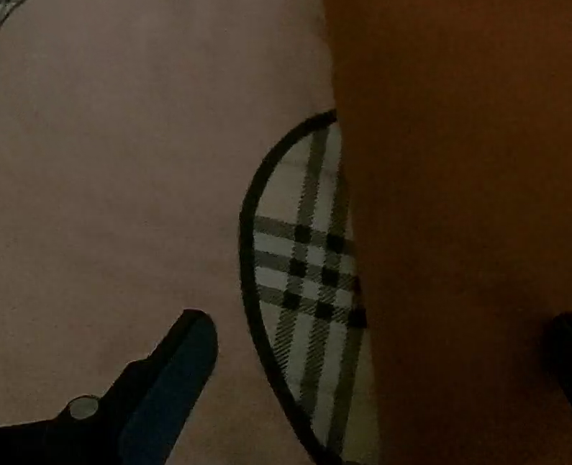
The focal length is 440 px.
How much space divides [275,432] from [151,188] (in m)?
0.101

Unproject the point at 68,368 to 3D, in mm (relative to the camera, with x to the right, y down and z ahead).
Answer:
(-88, 54, 155)

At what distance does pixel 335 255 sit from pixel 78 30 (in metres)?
0.174

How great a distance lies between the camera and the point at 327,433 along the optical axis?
141mm

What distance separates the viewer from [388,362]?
120 mm

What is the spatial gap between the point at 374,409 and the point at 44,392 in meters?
0.129

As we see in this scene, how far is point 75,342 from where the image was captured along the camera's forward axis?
0.157 m

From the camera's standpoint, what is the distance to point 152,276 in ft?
0.531

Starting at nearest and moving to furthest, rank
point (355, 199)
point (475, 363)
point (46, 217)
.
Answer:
point (475, 363)
point (355, 199)
point (46, 217)

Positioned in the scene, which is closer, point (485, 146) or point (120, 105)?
point (485, 146)

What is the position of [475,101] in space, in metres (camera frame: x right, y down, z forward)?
(0.058, -0.041, 0.124)

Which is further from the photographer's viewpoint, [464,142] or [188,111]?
[188,111]

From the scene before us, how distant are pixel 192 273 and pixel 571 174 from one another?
0.436 feet

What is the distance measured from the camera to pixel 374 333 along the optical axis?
4.91 inches

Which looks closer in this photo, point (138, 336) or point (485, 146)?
point (485, 146)

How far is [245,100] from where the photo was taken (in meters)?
0.176

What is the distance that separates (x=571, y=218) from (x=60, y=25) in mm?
251

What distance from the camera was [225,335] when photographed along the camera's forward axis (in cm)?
15.4

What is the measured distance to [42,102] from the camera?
0.188 metres

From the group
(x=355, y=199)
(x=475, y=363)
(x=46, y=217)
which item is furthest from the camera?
(x=46, y=217)

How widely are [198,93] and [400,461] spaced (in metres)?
0.156

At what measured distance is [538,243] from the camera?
110mm

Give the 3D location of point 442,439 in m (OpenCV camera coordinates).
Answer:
(0.040, 0.058, 0.107)
